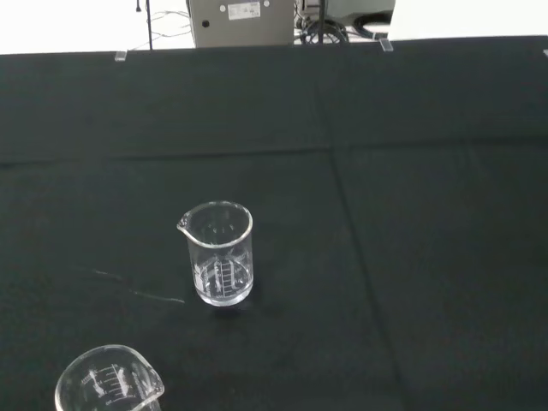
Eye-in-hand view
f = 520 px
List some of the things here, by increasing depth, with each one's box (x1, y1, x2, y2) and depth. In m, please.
clear glass beaker: [55, 345, 164, 411]; 0.429 m
clear glass beaker: [177, 201, 253, 307]; 0.550 m
gray metal box: [188, 0, 294, 47]; 2.085 m
black cable: [299, 20, 349, 45]; 2.598 m
black cable: [353, 11, 392, 40]; 2.677 m

